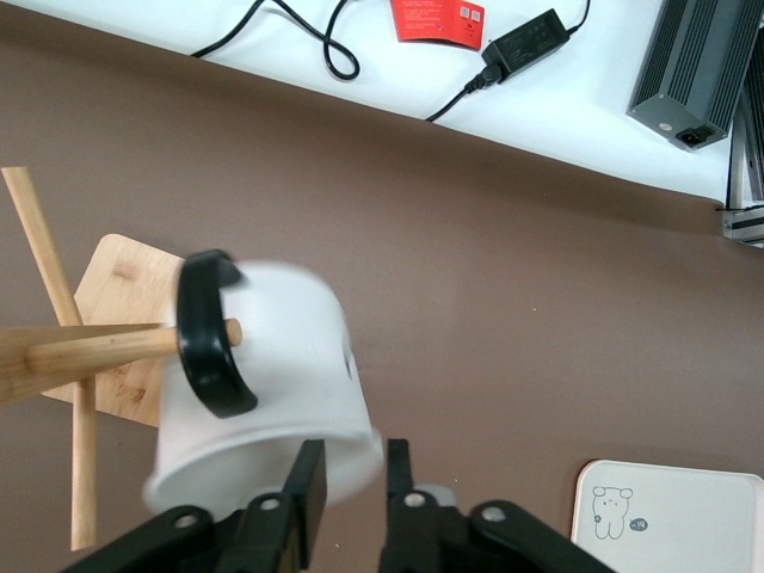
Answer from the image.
Q1. Sideways and up-down adjustment to point the claw at the peg seen at column 106, row 350?
[A] left: 8cm, then down: 4cm [B] left: 8cm, then up: 4cm [C] right: 8cm, then up: 4cm [D] right: 8cm, then down: 4cm
A1. [B]

